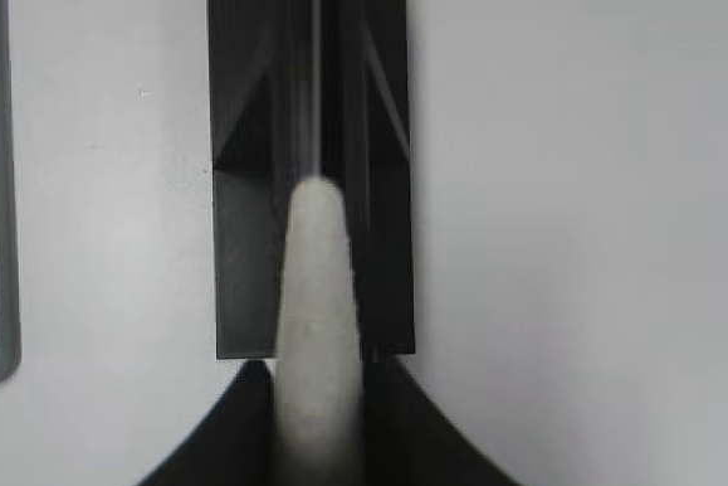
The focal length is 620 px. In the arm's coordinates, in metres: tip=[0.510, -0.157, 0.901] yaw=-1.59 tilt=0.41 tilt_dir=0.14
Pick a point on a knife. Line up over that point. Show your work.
Knife: pixel (316, 316)
Spot straight below the gripper: (322, 407)
Error right in the image ≈ 0.000 m
Error up in the image ≈ 0.019 m
Image right, in the arm's axes = (cos(yaw), sin(yaw)) = (cos(-1.59), sin(-1.59)) = (-0.019, -1.000)
Image up, in the arm's axes = (-sin(yaw), cos(yaw)) = (1.000, -0.019)
Move = error right * image right + error up * image up = 0.000 * (-0.019, -1.000) + 0.019 * (1.000, -0.019) = (0.019, 0.000) m
Goal = tip + move = (0.510, -0.157) + (0.019, 0.000) = (0.529, -0.157) m
Distance to move = sqrt(0.019^2 + 0.000^2) = 0.019 m
Lined up before the move (within 0.02 m)? 0.019 < 0.02, so yes
